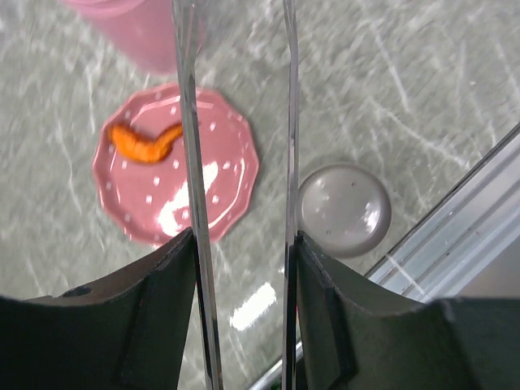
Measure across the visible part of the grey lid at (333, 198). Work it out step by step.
Actual span ≈ 11.3 cm
Edges: (308, 176), (380, 241)
Span in pixels = √((380 − 308)² + (241 − 176)²) = 97 px
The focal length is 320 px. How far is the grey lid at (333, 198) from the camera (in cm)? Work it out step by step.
Distance from the camera = focal length × actual span ÷ span in pixels = 320 × 11.3 ÷ 97 = 37.3 cm
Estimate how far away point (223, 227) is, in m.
0.376
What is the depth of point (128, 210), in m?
0.388
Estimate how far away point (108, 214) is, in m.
0.400
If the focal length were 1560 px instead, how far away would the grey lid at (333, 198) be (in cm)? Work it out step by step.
Distance from the camera = focal length × actual span ÷ span in pixels = 1560 × 11.3 ÷ 97 = 181.7 cm
